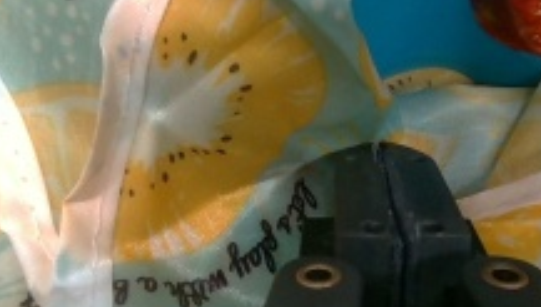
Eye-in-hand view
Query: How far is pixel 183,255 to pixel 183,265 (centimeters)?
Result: About 0.2 centimeters, straight-line.
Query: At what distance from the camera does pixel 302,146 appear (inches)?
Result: 4.1 inches or so.
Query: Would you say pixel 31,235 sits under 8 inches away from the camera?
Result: yes
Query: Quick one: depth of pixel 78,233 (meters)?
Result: Depth: 0.107 meters.
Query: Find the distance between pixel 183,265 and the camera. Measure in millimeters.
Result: Its depth is about 106 millimeters.
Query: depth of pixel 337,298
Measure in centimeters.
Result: Depth: 6.6 centimeters.
